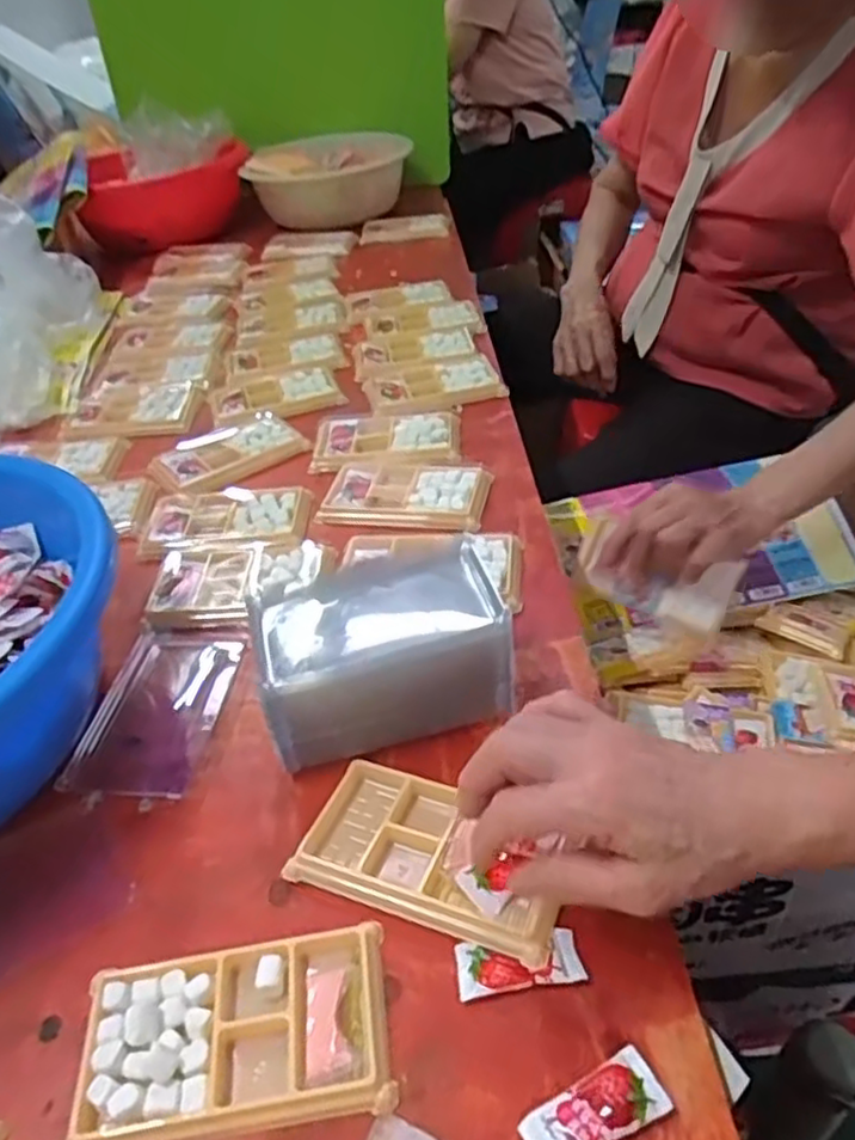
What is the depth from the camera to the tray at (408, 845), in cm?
41.2
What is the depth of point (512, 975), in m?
0.36
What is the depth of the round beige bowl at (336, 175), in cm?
130.7
